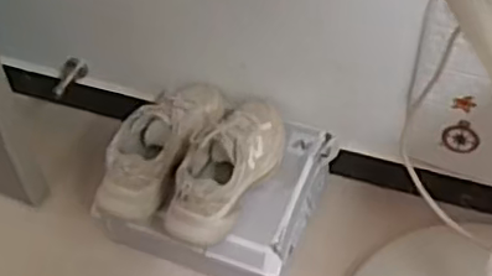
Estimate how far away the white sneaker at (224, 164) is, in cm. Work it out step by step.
Opposite edges: (269, 103), (173, 236)
Actual span across the view ≈ 24.4 cm
Span in pixels = √((269 - 173)² + (236 - 103)²) = 164 px
Focal length ≈ 740 px
Depth = focal length × actual span / span in pixels = 740 × 24.4 / 164 = 110.1 cm
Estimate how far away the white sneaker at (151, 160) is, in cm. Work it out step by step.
Opposite edges: (202, 83), (110, 215)
Actual span across the view ≈ 24.6 cm
Span in pixels = √((202 - 110)² + (215 - 83)²) = 161 px
Depth = focal length × actual span / span in pixels = 740 × 24.6 / 161 = 113.1 cm
